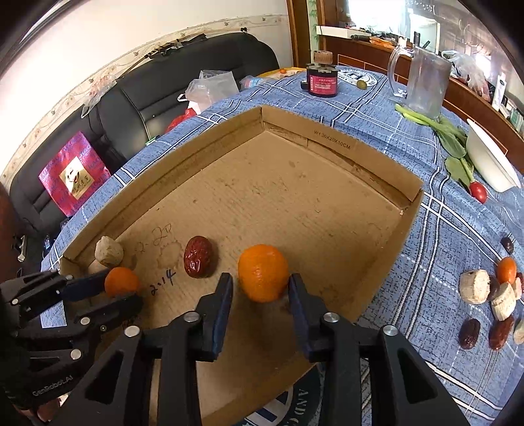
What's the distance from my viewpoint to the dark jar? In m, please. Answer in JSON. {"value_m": 0.266}
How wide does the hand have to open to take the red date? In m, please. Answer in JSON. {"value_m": 0.022}
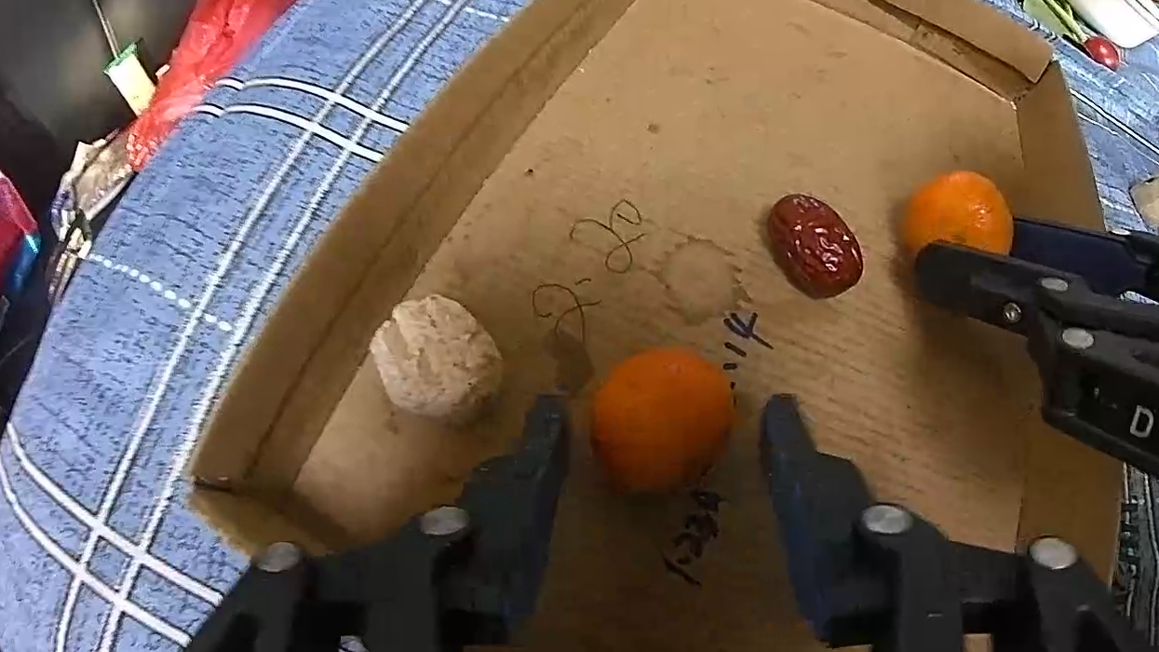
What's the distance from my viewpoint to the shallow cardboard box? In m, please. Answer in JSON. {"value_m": 0.170}
